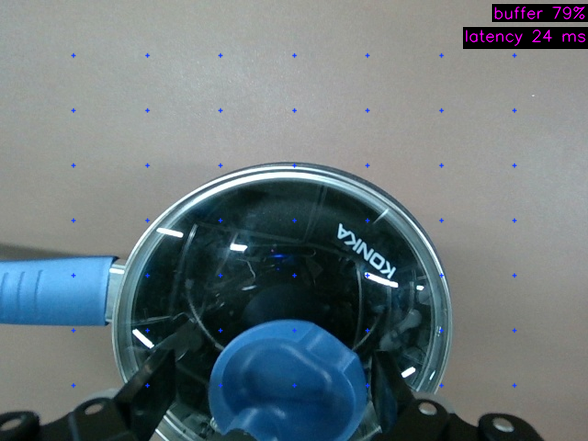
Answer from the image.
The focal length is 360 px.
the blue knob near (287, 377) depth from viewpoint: 132 mm
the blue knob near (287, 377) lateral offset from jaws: right: 7 mm
